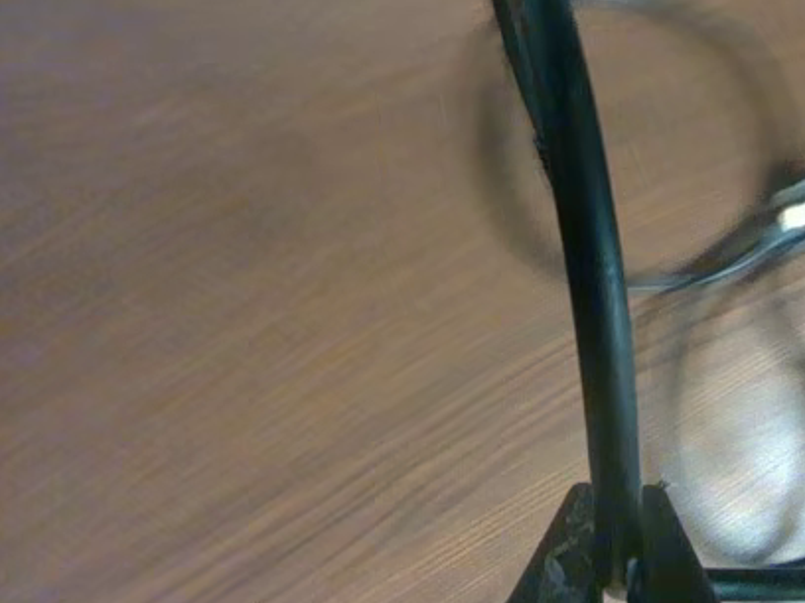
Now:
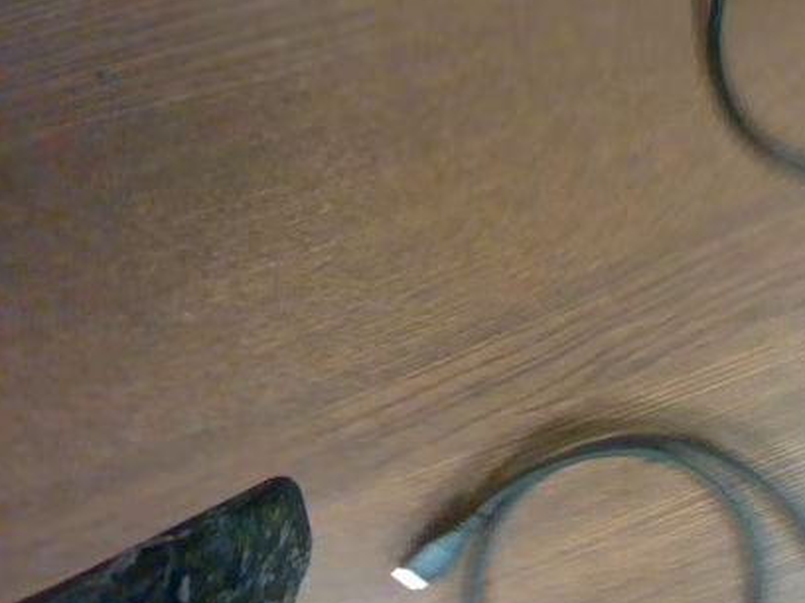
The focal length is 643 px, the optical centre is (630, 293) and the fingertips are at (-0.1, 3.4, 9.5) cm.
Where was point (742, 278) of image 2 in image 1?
[552, 391]
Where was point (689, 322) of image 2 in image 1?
[502, 444]
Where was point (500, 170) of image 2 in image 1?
[276, 309]
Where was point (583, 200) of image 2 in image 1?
[375, 330]
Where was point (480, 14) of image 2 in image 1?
[240, 149]
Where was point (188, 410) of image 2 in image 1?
out of view
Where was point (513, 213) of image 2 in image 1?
[297, 353]
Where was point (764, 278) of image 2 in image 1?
[571, 389]
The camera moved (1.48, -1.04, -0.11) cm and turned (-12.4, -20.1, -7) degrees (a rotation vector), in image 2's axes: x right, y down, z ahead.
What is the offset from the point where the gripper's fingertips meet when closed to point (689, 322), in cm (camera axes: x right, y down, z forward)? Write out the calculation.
In image 1: (502, 444)
Lens distortion: small
With the camera's turn undone = (502, 444) rotated by (12.4, 20.1, 7) degrees = (722, 298)
Disparity in x = 722 - 689 = 33 px
Pixels from centre = 722 - 630 = 92 px
Depth = (focal length * move right - pixels from centre * move ahead) / disparity = (643 * 1.48 - 92 * (-0.11)) / 33 = (951.64 - (-10.12)) / 33 = 961.76 / 33 = 29.1 cm
Right of the camera = (x - centre x) * depth / focal length = (689 - 630) * 29.1 / 643 = 2.7 cm
Down from the camera = (y - centre y) * depth / focal length = (322 - 293) * 29.1 / 643 = 1.3 cm
From the fingertips = (right, down, depth) - fingertips = (2.7, 1.3, 29.1) - (-0.1, 3.4, 9.5) = (2.8, -2.1, 19.6) cm
Between the fingers? no
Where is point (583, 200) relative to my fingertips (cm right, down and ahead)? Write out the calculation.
In image 1: (375, 330)
Lens distortion: small
With the camera's turn undone = (375, 330) rotated by (12.4, 20.1, 7) degrees = (617, 175)
Disparity in x = 617 - 583 = 34 px
Pixels from centre = 617 - 630 = -13 px
Depth = (focal length * move right - pixels from centre * move ahead) / disparity = (643 * 1.48 - (-13) * (-0.11)) / 34 = (951.64 - 1.43) / 34 = 950.21 / 34 = 27.9 cm
Right of the camera = (x - centre x) * depth / focal length = (583 - 630) * 27.9 / 643 = -2.0 cm
Down from the camera = (y - centre y) * depth / focal length = (200 - 293) * 27.9 / 643 = -4.0 cm
From the fingertips = (right, down, depth) - fingertips = (-2.0, -4.0, 27.9) - (-0.1, 3.4, 9.5) = (-1.9, -7.4, 18.4) cm
Between the fingers? no
